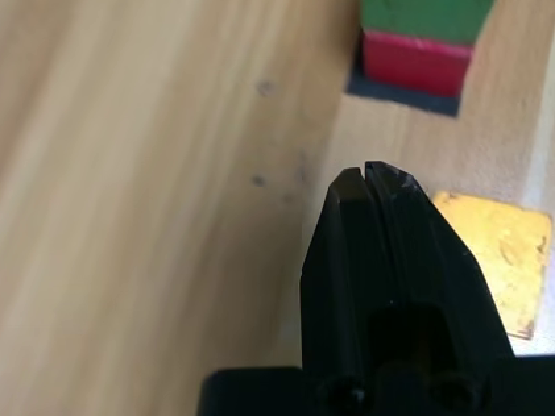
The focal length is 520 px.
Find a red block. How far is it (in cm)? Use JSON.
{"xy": [431, 67], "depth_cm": 20.1}
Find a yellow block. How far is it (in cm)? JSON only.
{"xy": [508, 238], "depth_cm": 16.7}
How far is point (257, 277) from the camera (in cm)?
21.0
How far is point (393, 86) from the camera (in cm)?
22.5
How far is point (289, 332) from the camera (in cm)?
20.3
